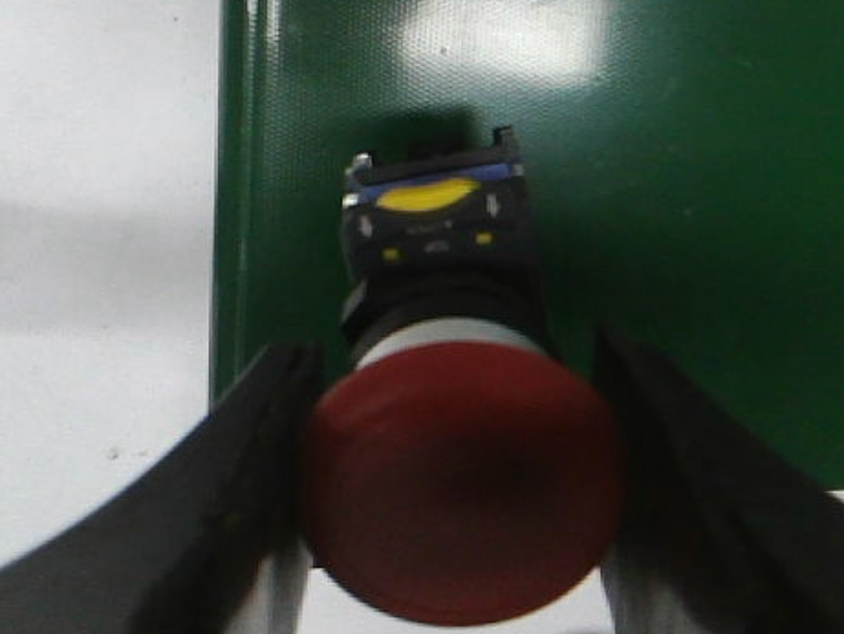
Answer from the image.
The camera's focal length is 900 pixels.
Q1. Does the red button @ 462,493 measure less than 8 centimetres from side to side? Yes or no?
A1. yes

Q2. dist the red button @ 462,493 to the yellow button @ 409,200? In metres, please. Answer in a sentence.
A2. The segment joining the red button @ 462,493 and the yellow button @ 409,200 has a length of 0.047 metres.

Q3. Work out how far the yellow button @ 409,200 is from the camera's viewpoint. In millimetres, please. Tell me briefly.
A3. The depth of the yellow button @ 409,200 is 133 millimetres.

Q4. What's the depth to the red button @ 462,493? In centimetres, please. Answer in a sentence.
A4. In this image, the depth of the red button @ 462,493 is roughly 10.0 centimetres.

